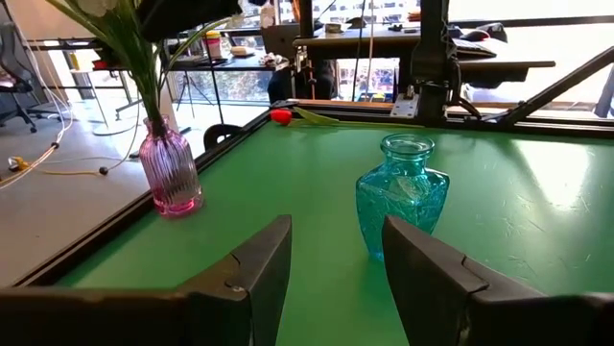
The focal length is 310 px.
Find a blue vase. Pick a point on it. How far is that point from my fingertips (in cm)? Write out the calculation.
Where the fingertips would meet: at (338, 230), depth ~ 11.0 cm
Blue vase: at (403, 192), depth ~ 27.2 cm
Forward = object depth - fingertip depth = 27.2 - 11.0 = 16.2 cm
Right of the fingertips ~ 7.2 cm
Down from the fingertips ~ -0.5 cm
Straight-line distance = sqrt(forward**2 + right**2 + down**2) = sqrt(16.2**2 + 7.2**2 + (-0.5)**2) = 17.7 cm
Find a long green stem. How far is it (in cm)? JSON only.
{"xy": [360, 124], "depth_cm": 68.7}
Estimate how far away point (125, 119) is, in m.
3.729
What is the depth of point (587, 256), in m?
0.322
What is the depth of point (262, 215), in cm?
40.7
